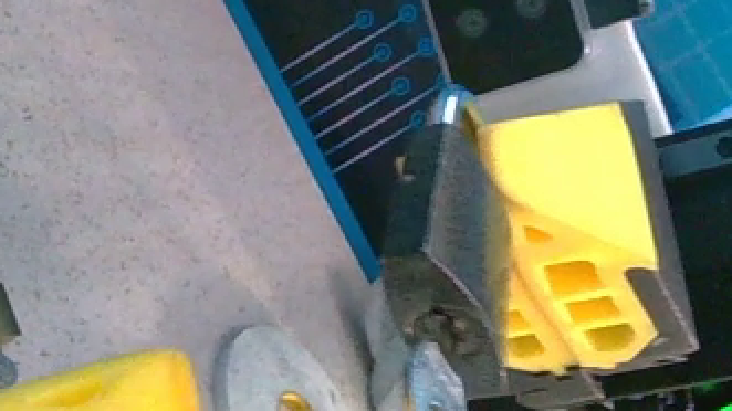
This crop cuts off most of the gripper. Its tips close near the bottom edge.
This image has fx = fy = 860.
How far does the TCP still need to travel forward to reach the level of the key located at (434, 396) in meters? Leave out the unit.
Answer: 0.016
The gripper needs to line up with the key located at (434, 396); what side-to-side move does that take in meters? Leave out the unit. Count right as positive.
Answer: -0.009
